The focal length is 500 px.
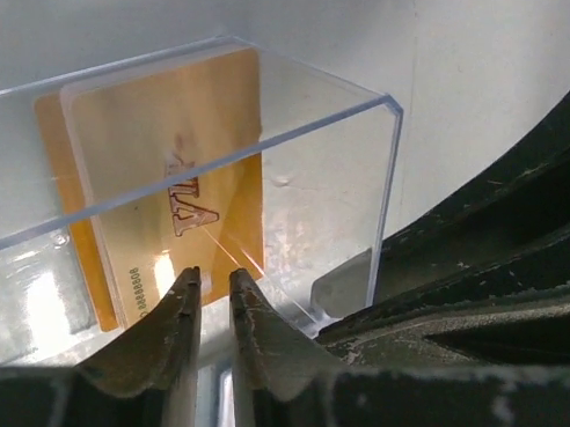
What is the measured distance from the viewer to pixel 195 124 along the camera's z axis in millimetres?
138

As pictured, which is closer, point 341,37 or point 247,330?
point 247,330

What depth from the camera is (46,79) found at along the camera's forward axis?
118 millimetres

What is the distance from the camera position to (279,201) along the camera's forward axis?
19.5cm

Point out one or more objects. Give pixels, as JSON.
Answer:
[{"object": "clear plastic box", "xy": [328, 185]}]

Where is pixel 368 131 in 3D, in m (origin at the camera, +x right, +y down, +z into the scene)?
(0.033, -0.033, 0.207)

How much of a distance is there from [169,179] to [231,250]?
0.150ft

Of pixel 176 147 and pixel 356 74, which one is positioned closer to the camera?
pixel 176 147

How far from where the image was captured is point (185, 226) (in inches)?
6.05

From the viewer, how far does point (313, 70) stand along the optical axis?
171mm

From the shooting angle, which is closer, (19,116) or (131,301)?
(19,116)

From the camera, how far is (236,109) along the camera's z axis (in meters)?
0.14

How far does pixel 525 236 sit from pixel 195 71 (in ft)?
0.32

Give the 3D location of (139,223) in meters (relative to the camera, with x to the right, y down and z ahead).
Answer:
(-0.043, 0.003, 0.143)

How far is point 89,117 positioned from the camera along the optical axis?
4.76 inches

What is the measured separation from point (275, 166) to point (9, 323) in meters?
0.10

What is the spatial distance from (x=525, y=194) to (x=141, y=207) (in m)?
0.10

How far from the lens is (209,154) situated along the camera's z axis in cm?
14.4
